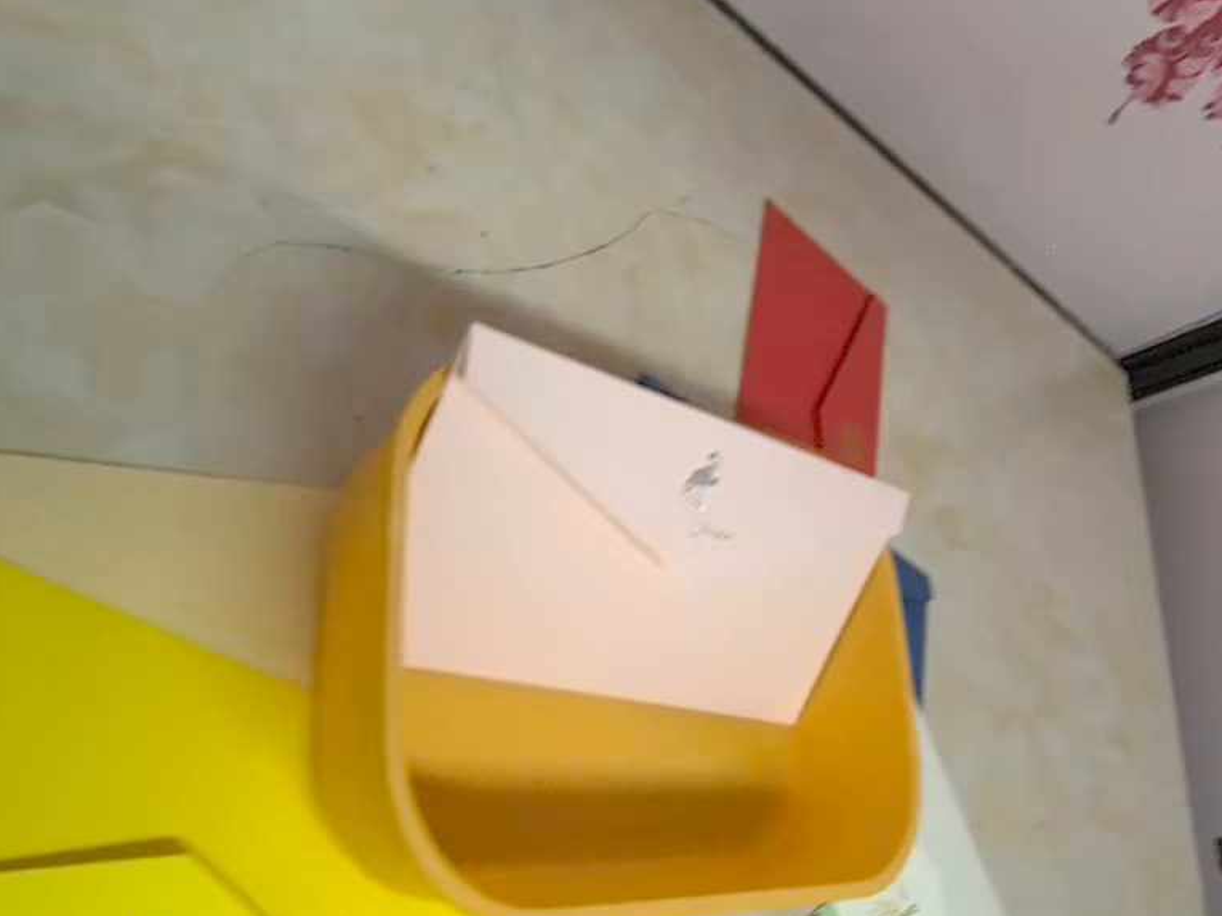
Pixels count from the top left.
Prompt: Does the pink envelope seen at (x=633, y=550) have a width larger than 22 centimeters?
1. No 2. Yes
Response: 1. No

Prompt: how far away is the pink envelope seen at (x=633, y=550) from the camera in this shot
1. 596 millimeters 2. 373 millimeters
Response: 2. 373 millimeters

